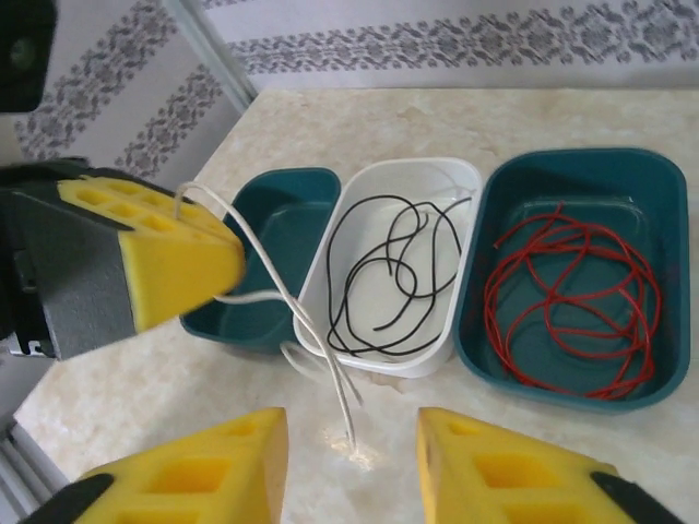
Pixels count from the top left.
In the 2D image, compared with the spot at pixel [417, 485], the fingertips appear higher.
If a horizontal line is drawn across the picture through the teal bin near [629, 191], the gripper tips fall below it.
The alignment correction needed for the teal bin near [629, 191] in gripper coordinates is 273 mm right and 42 mm down.
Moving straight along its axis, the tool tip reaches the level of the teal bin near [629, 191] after 335 mm.
